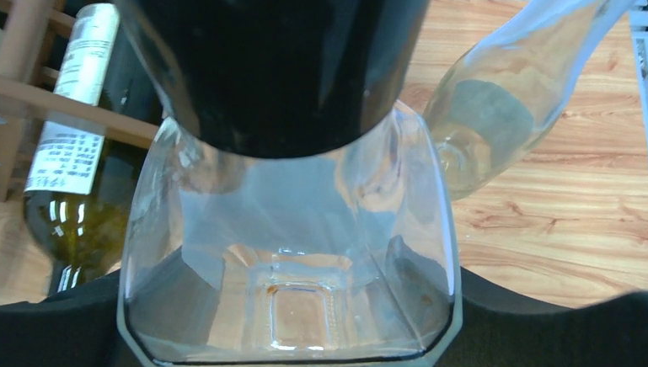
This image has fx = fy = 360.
What's the range from the camera to the surface at (510, 98), in inches?
Seen from the camera, the surface at (510, 98) lies at a depth of 8.4 inches.

What's the range from the camera to the surface at (636, 54), in inches?
Seen from the camera, the surface at (636, 54) lies at a depth of 16.7 inches.

What's the range from the camera to the surface at (476, 251), in inches?
Seen from the camera, the surface at (476, 251) lies at a depth of 14.3 inches.

What's the range from the camera to the surface at (601, 328), in inches?
Seen from the camera, the surface at (601, 328) lies at a depth of 1.5 inches.

What's the range from the camera to the surface at (539, 50), in inches?
Seen from the camera, the surface at (539, 50) lies at a depth of 7.1 inches.

